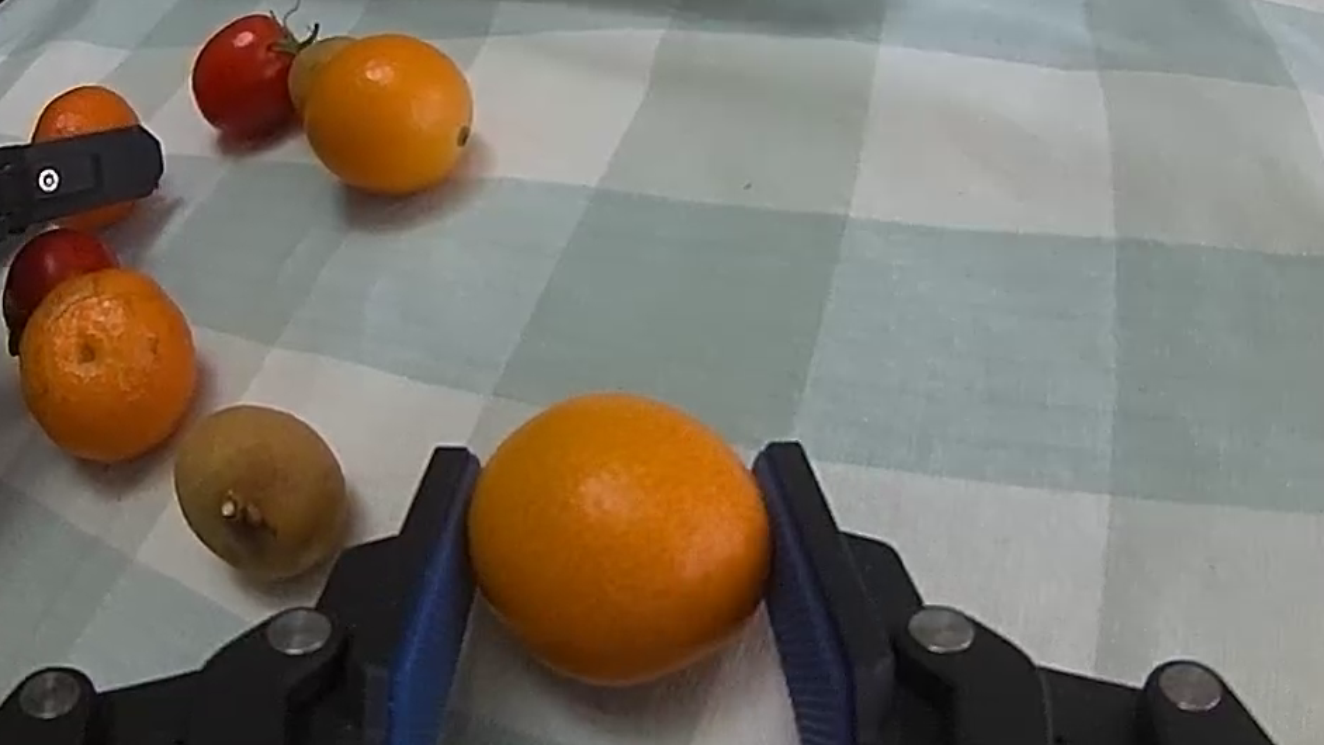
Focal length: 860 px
**Compared to 6 centimetres, is the smooth orange @ (619,537) wider? (Y/N)**
N.

**How do the smooth orange @ (619,537) and the red tomato @ (49,263) compare, which is closer to the camera?**
The smooth orange.

**distance from camera to the brown fruit @ (260,491)?**
11.9 centimetres.

